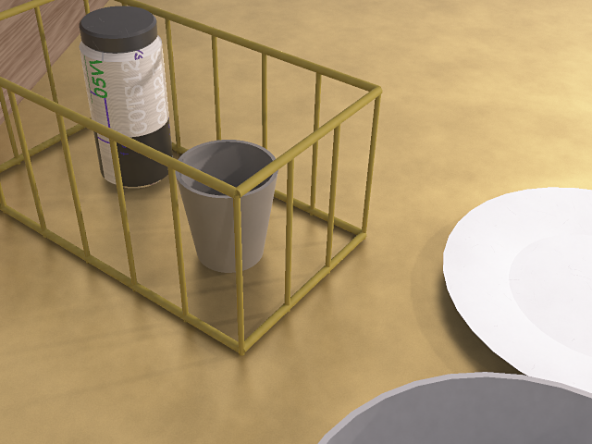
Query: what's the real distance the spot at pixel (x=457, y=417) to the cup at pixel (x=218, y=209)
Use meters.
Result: 0.229
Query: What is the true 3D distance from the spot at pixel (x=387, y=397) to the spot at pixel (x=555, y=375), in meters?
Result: 0.193
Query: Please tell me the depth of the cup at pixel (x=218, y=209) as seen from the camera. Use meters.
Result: 0.516
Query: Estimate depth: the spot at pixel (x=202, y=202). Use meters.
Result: 0.515
